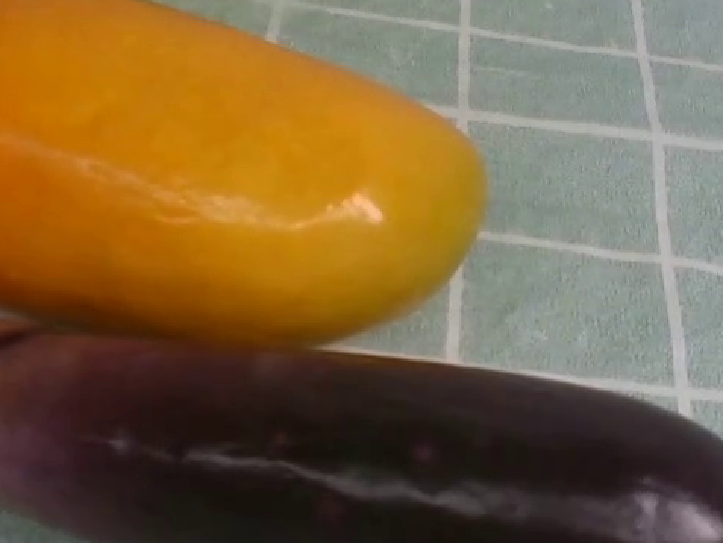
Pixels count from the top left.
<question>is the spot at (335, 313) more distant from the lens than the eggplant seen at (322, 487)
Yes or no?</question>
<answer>yes</answer>
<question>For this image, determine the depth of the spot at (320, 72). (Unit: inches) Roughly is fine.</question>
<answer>10 inches</answer>
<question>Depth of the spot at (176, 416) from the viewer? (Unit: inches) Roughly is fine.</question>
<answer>8 inches</answer>
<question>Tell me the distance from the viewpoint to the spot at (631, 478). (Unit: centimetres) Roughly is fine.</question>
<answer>20 centimetres</answer>
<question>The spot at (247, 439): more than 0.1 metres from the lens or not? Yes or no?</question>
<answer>yes</answer>
